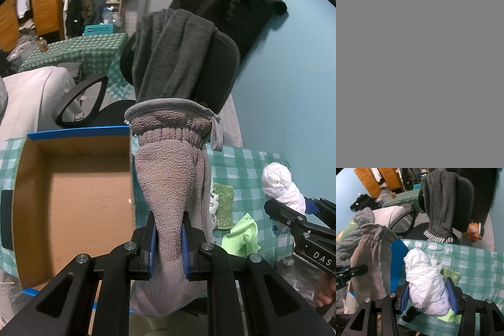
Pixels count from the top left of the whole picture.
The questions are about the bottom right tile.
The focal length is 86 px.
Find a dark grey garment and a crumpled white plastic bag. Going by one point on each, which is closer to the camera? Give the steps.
Dark grey garment: at (439, 204), depth ≈ 48.9 cm
Crumpled white plastic bag: at (426, 283), depth ≈ 8.9 cm
Depths: 8.9 < 48.9
Closer to the camera: crumpled white plastic bag
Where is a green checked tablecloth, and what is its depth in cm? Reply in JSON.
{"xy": [480, 268], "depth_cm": 29.1}
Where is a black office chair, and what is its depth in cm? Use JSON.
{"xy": [462, 204], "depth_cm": 37.8}
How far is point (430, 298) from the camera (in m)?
0.09
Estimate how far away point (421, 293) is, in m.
0.09
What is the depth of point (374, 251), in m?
0.14
